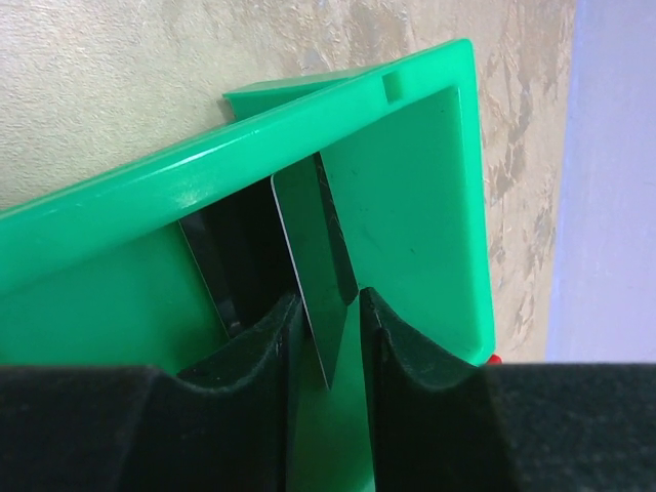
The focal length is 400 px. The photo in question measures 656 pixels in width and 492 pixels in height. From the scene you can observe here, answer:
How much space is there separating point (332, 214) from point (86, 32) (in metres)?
0.105

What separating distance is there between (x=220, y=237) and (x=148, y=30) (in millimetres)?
71

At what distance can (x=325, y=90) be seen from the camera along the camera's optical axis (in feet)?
0.277

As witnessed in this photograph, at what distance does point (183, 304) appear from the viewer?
15.3cm

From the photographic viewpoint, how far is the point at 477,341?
0.156 meters

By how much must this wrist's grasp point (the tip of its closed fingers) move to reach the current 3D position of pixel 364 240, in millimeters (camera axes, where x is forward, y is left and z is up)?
(26, -14, 21)

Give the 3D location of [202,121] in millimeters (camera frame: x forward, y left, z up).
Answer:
(145, 48, 47)

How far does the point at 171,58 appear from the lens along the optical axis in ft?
0.439

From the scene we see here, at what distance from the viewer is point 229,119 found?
5.95 inches

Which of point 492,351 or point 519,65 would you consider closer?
point 492,351

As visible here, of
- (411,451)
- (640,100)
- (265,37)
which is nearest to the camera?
(411,451)

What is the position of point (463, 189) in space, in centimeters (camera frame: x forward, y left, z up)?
(12.5, -4.0, 1.9)

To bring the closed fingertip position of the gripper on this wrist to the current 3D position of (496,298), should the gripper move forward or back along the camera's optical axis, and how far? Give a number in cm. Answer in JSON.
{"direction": "forward", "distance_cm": 18.5}

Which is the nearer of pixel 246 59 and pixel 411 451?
pixel 411 451

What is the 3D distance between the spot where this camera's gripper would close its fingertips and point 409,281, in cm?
3.7

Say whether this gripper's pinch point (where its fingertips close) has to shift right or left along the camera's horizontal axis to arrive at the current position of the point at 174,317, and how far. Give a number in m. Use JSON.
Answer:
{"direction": "left", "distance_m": 0.059}

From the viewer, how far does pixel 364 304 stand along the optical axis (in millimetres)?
129

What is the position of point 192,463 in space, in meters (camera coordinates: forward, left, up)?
(0.045, 0.016, -0.024)

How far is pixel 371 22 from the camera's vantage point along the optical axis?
186 millimetres

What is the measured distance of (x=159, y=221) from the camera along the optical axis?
0.216 ft

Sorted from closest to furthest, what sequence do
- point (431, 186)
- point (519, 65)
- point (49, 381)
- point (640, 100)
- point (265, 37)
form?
point (49, 381) < point (431, 186) < point (265, 37) < point (519, 65) < point (640, 100)

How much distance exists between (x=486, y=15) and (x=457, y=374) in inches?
9.81

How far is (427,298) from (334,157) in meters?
0.068

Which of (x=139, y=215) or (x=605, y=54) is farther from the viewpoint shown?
(x=605, y=54)

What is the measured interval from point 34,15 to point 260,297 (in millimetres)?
111

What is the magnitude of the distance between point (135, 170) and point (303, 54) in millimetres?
126

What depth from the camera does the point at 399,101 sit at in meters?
0.096
